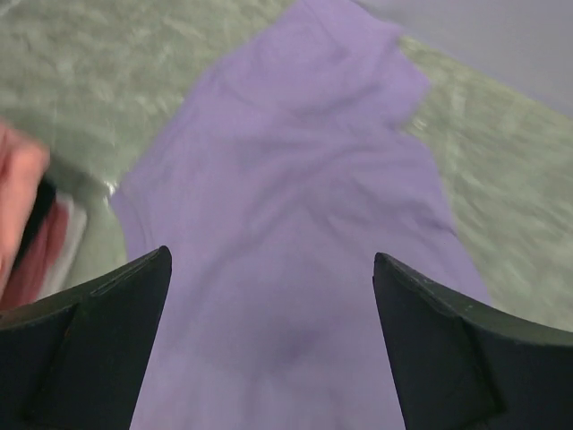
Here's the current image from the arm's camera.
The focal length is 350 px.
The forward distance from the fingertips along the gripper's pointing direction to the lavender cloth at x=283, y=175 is 17.3 cm.
